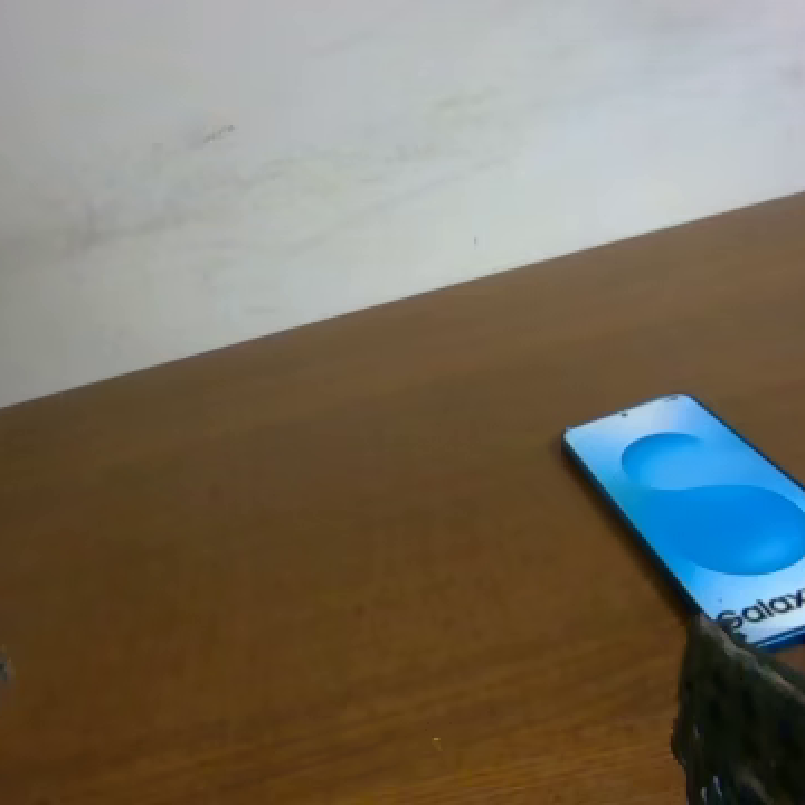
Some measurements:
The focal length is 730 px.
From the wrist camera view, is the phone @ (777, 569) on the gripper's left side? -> No
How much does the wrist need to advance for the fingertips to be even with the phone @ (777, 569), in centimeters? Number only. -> 15.8
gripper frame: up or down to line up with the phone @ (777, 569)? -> down
